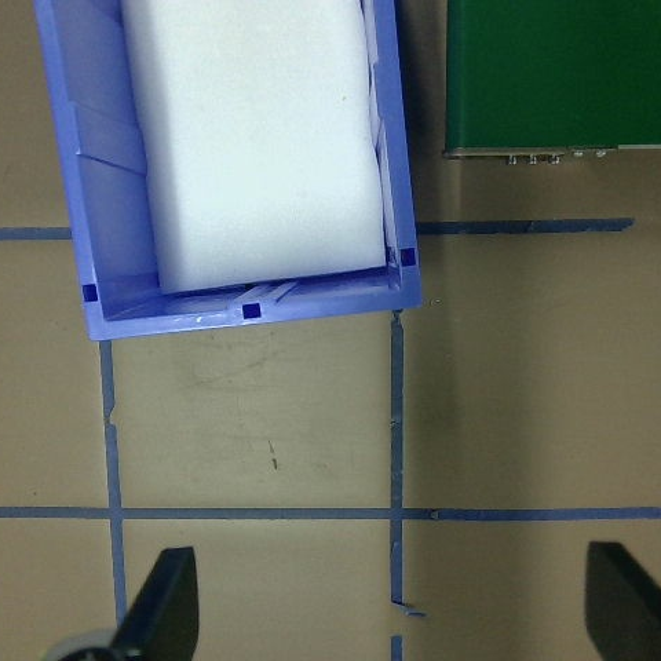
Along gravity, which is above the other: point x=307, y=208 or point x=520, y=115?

point x=520, y=115

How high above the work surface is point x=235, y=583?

~0.0 cm

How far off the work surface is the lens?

~50.9 cm

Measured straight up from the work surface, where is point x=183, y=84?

~3.8 cm

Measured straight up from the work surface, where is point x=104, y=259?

~12.6 cm

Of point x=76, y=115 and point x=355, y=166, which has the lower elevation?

point x=355, y=166

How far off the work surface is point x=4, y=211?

~0.0 cm

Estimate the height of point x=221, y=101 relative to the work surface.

~3.7 cm

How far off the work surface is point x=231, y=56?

~3.6 cm

